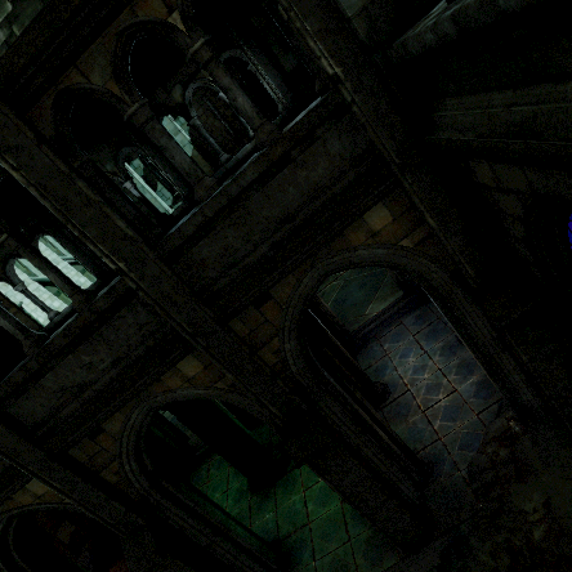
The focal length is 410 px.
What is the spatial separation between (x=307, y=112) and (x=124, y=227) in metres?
2.40

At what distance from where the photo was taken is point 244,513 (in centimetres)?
983

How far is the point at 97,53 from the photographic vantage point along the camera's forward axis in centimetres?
440

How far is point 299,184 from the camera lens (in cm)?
494

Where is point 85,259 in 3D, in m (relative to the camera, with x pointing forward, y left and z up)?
(10.48, 5.13, 0.66)

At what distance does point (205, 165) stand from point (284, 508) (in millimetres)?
16363

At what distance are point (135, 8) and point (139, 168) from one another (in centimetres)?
1774

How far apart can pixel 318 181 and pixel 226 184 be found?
3.59 ft

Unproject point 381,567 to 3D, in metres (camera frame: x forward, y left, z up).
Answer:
(6.71, -1.59, -4.68)

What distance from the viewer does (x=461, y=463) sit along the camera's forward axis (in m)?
7.20

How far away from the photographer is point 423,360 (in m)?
9.81

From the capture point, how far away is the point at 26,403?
5.64m

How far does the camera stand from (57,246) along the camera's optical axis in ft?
69.5

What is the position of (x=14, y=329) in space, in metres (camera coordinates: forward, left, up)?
(5.41, 3.62, -0.58)

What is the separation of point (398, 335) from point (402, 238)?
6.33m

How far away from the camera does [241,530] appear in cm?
742

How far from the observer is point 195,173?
195 inches

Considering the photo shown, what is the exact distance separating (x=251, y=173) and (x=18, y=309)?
10.2 meters
